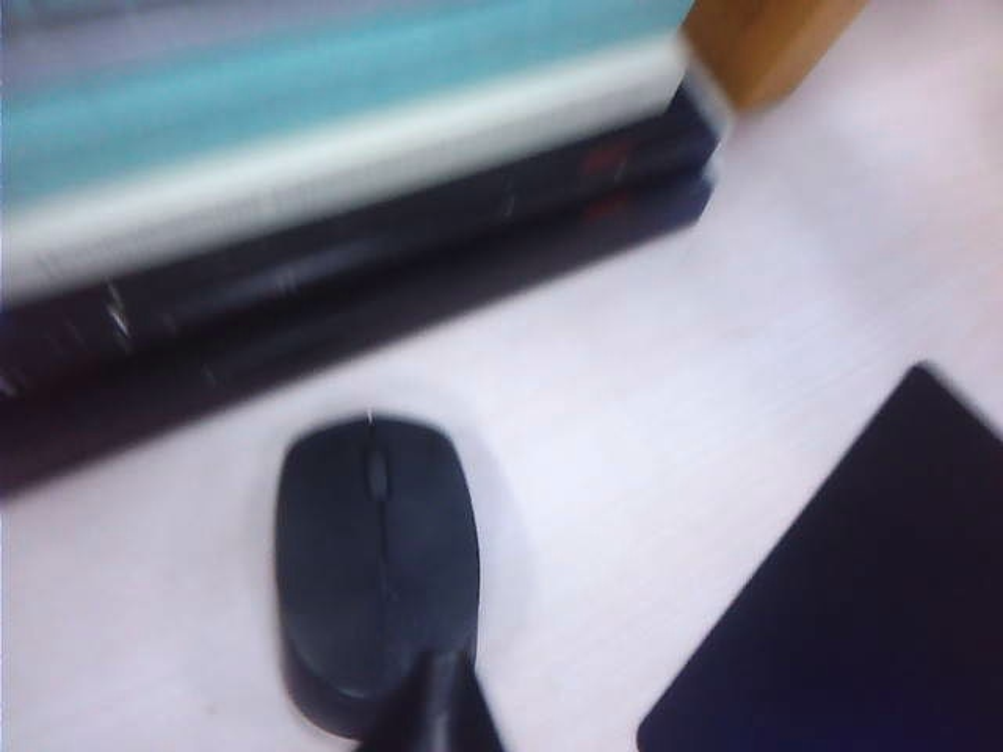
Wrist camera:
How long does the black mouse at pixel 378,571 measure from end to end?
8 cm.

